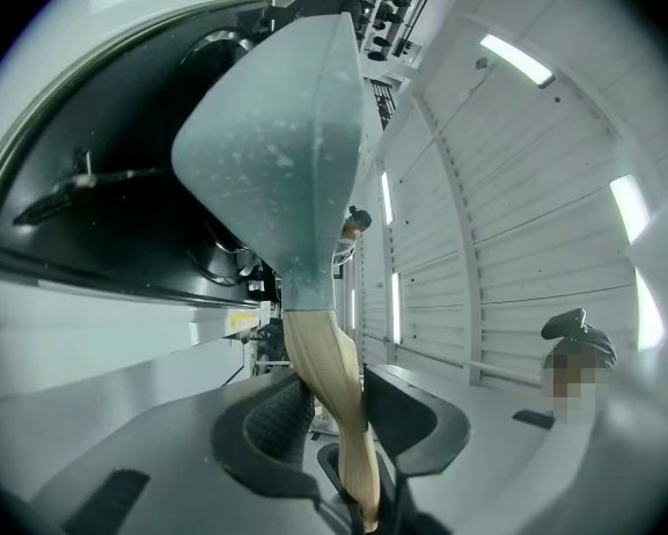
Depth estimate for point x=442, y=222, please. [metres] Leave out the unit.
2.348
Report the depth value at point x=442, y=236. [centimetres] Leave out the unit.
234.5
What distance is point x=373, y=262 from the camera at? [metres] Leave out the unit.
4.385
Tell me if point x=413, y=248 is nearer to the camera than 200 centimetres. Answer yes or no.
no
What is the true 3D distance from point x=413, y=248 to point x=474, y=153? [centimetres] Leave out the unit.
180.4
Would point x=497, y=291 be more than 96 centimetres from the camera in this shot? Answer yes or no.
yes
